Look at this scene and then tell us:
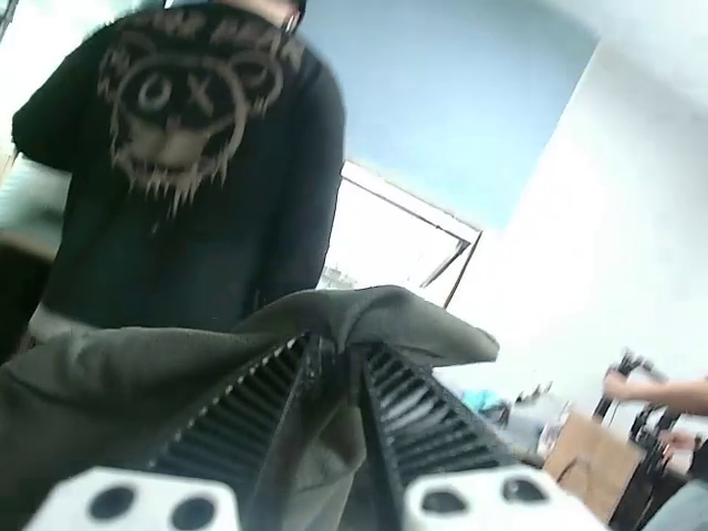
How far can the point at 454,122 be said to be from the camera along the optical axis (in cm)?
222.2

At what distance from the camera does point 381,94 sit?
2.107 m

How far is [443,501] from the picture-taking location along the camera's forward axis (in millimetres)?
76

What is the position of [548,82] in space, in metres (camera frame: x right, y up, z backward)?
(0.843, 0.851, -2.322)

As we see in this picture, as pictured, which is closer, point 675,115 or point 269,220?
point 269,220

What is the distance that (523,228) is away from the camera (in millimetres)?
2455

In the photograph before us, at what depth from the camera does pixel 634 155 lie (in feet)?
8.446

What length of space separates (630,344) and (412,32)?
1986 mm

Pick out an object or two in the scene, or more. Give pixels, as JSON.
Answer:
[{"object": "cloth", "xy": [365, 315]}]

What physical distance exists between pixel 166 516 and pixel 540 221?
2581mm

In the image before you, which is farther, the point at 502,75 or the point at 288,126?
the point at 502,75

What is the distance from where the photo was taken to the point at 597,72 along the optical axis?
2438mm

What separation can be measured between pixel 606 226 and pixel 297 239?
2.334 m

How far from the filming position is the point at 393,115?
2.136 metres

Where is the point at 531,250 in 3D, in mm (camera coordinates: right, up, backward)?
(824, 77, -2489)

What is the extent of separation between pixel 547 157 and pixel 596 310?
0.862 meters

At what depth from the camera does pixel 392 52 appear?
2.091 metres

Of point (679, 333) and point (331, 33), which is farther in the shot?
point (679, 333)
